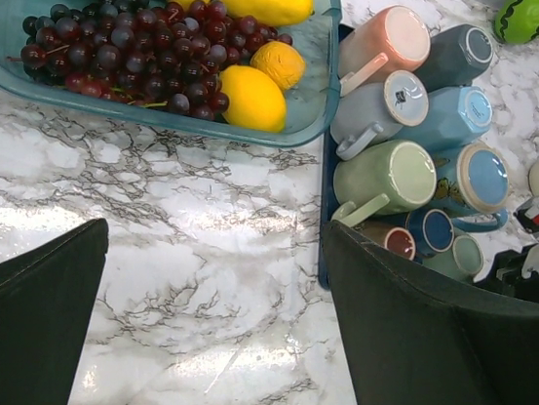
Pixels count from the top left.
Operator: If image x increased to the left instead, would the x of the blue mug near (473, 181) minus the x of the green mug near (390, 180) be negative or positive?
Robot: negative
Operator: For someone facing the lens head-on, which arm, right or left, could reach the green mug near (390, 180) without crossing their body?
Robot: left
